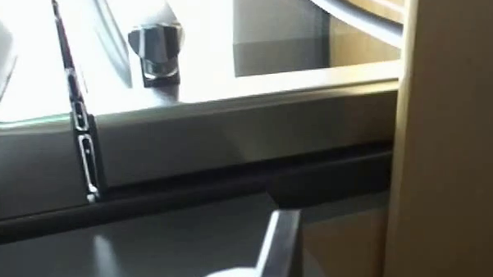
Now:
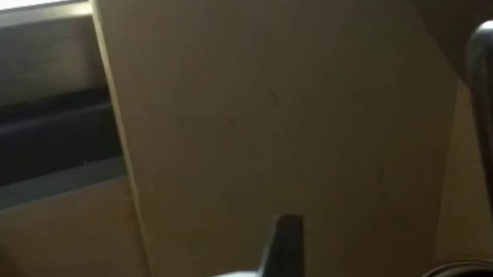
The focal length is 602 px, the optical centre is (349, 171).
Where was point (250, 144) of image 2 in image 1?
[479, 188]
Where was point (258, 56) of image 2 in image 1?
out of view
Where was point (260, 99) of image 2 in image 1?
[492, 155]
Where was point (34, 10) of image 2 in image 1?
[352, 86]
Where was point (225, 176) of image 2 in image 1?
[458, 211]
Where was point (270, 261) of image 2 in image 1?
on the gripper
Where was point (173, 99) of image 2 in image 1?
[442, 151]
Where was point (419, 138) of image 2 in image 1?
out of view
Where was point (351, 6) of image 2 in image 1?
out of view
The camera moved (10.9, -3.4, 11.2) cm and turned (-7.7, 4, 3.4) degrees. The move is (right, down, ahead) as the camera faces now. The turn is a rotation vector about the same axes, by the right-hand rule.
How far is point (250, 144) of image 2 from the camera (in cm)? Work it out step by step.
Same point in image 1: (479, 188)
Lens distortion: small
With the camera's turn undone = (479, 188) rotated by (7.7, -4, -3.4) degrees = (435, 101)
Disparity in x = 435 - 250 = 185 px
Pixels from centre = 435 - 349 = 86 px
Depth = (focal length * move right - pixels from centre * move ahead) / disparity = (602 * 10.9 - 86 * 11.2) / 185 = (6561.8 - 963.2) / 185 = 5598.6 / 185 = 30.3 cm
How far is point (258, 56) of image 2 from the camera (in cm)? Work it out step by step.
Same point in image 1: out of view, so can't triangulate
Depth by eye: about 28.1 cm
